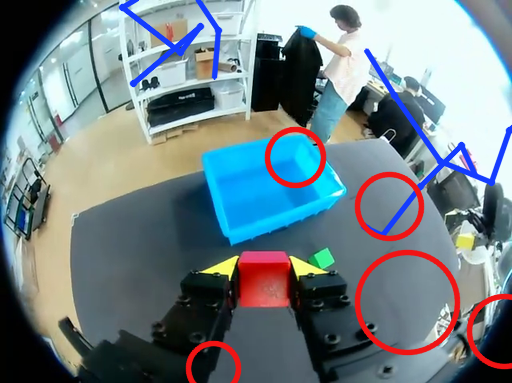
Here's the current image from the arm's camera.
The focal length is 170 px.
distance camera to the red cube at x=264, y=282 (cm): 9.4
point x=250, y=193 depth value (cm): 33.6
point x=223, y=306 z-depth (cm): 6.4
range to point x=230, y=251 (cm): 27.4
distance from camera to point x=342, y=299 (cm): 6.2
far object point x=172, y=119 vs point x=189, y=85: point x=172, y=119
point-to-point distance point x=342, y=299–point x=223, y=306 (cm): 5.6
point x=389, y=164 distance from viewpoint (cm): 47.7
